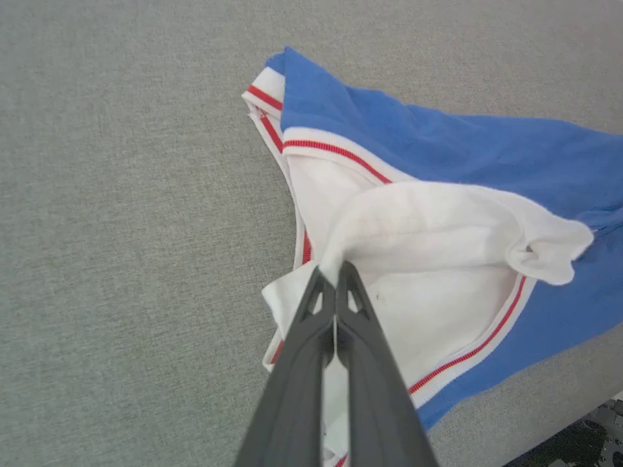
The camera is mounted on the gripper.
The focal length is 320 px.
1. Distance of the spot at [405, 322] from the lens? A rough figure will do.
0.16 m
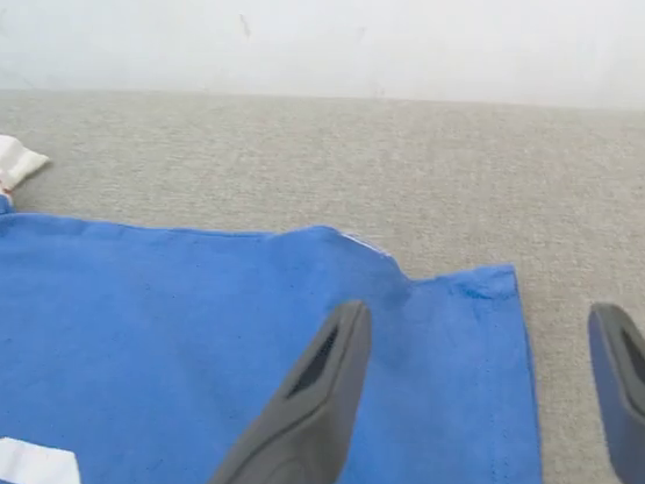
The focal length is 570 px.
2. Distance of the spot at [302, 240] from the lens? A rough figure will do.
0.30 m
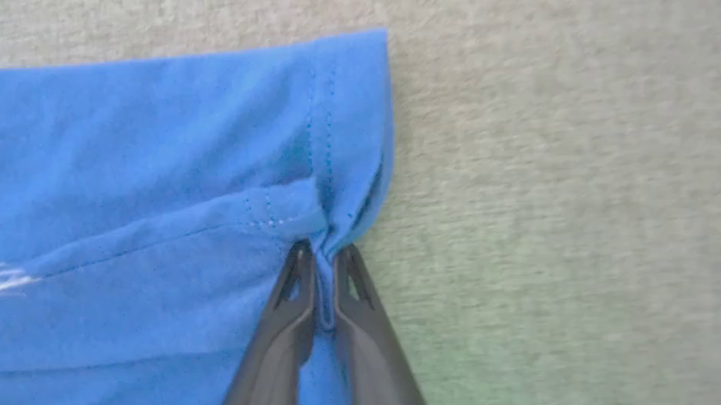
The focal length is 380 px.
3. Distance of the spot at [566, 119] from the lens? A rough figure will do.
0.11 m
